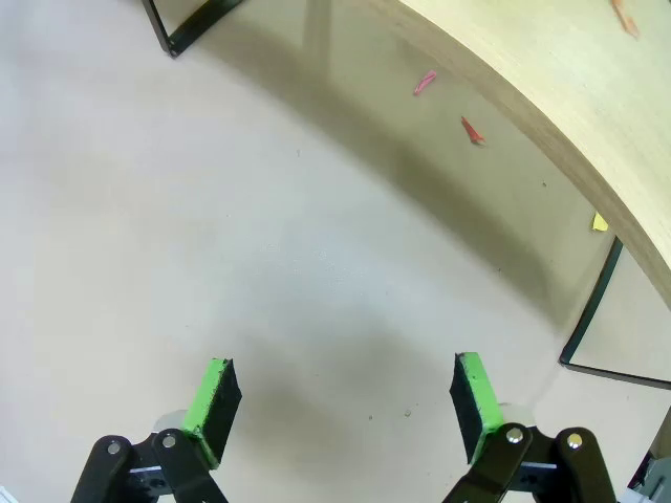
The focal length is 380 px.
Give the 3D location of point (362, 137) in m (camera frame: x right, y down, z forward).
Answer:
(0.019, -0.085, 0.258)

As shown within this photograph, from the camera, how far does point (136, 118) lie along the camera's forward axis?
24.0 centimetres

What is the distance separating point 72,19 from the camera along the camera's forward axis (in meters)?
0.239

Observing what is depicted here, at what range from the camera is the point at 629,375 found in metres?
0.262

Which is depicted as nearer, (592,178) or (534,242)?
(592,178)

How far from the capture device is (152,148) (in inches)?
9.43

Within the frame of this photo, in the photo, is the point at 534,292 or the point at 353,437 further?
the point at 534,292

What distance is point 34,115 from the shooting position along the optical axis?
0.229 m

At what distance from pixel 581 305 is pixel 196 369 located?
0.299m

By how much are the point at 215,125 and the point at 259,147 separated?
3.7cm

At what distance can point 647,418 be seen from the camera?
0.884 feet

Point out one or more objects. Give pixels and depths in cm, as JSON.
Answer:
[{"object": "pink scrap", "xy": [426, 81], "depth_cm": 27.0}]

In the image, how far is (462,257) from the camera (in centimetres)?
25.9

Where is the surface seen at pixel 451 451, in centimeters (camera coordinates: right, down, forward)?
(8.4, 14.1, 24.5)

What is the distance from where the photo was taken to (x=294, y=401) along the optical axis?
9.28 inches

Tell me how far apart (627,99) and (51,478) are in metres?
0.424

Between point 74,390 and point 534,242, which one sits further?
point 534,242

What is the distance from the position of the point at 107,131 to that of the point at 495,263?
0.303 metres
